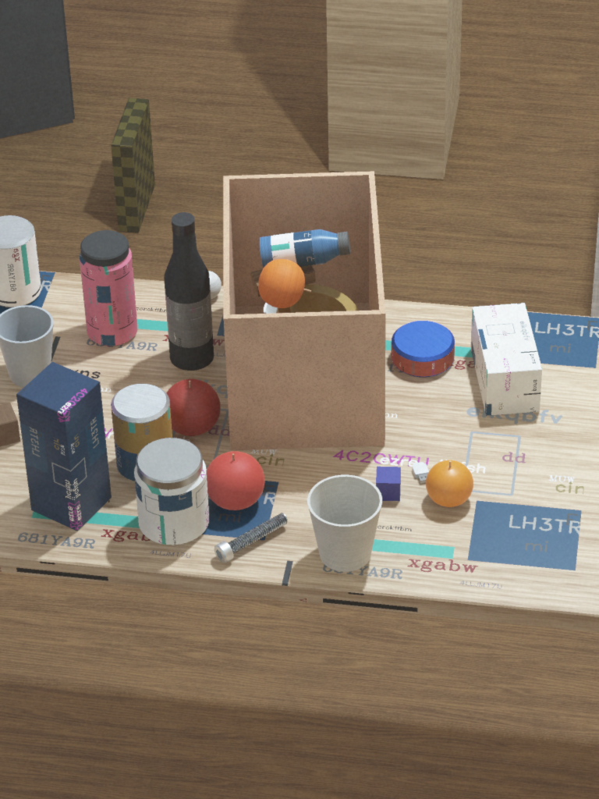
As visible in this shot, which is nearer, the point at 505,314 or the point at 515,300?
the point at 505,314

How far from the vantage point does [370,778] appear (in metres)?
3.61

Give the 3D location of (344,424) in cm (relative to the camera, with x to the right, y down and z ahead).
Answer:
(5.8, 3.3, 306.9)

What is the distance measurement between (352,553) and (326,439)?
9.19 inches

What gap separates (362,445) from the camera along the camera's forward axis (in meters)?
3.09

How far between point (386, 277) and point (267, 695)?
3.514 ft

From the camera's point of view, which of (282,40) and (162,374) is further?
(282,40)

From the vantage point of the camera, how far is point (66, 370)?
2.92 metres

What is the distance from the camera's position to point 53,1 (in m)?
4.73

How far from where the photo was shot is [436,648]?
3805mm

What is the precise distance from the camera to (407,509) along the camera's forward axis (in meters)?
3.00

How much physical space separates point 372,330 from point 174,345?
34.6 cm

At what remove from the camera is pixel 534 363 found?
10.168ft

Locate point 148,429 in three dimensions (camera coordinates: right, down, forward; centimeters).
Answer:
(-18.9, 3.8, 298.8)

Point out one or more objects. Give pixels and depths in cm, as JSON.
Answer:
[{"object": "bottle", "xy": [188, 300], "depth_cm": 313.6}, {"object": "bolt", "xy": [248, 537], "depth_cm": 294.7}]

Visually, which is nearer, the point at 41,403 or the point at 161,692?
the point at 41,403

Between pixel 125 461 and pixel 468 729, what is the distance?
35.83 inches

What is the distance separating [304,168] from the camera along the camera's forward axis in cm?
479.5
